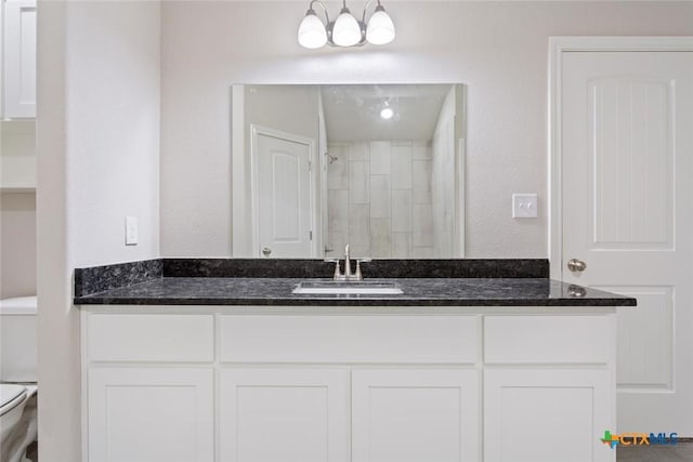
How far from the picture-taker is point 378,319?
141cm

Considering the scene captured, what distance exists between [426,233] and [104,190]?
52.8 inches

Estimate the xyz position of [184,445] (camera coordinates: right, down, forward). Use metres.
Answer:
(-0.53, 0.70, 1.42)

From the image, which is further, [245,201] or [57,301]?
[245,201]

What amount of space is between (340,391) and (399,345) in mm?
240

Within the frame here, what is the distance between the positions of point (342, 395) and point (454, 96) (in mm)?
1407

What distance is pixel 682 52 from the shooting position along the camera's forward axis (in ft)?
6.57

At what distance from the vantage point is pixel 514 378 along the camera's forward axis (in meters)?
1.39

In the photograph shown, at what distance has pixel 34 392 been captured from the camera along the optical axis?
5.33 feet

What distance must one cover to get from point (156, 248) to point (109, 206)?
432 mm

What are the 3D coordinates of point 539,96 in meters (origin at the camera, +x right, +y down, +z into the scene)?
(0.90, -0.63, 2.02)

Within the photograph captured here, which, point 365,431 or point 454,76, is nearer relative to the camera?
point 365,431

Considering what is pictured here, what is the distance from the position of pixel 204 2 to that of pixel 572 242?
206 centimetres

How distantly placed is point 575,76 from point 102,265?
2160 mm

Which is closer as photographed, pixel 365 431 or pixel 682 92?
pixel 365 431

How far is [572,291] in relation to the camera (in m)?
1.55

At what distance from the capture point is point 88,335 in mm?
1435

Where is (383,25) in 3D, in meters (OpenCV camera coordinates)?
(0.16, -0.90, 1.90)

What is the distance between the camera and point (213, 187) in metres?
2.05

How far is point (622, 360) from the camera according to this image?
6.63ft

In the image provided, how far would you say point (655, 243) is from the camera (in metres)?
2.01
